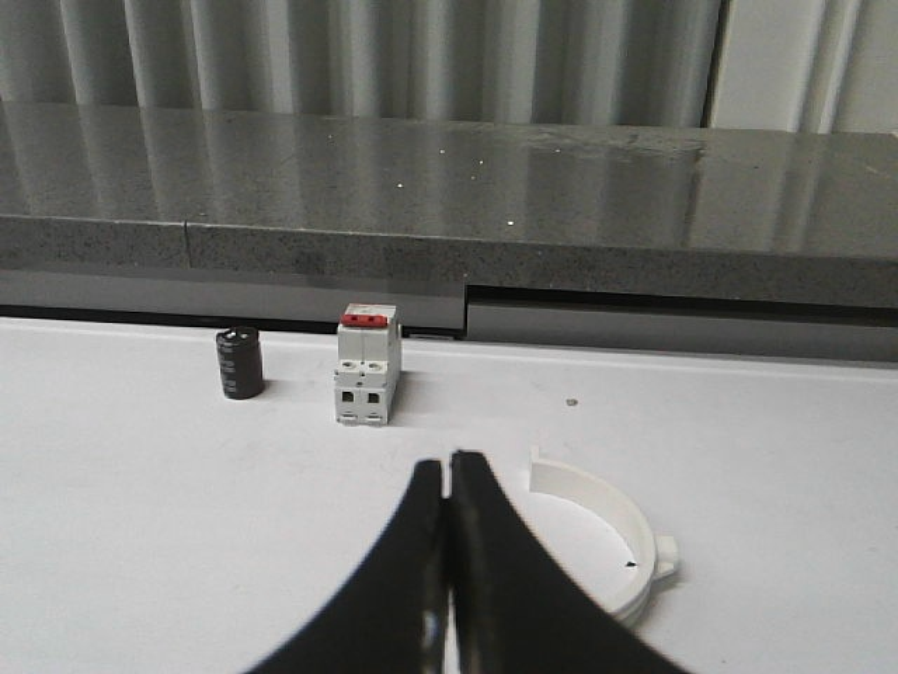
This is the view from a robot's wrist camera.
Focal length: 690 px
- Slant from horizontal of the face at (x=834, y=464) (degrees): 0 deg
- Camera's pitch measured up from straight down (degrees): 64 deg
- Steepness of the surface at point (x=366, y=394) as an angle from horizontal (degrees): 89 deg
